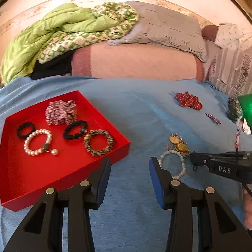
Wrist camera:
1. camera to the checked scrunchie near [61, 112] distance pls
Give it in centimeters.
about 23.0 cm
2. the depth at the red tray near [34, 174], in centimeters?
about 14.6 cm
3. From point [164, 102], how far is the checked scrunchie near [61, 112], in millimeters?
about 301 mm
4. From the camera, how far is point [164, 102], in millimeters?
about 367 mm
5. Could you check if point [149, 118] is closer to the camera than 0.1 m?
no
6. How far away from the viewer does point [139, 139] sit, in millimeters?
about 239 mm
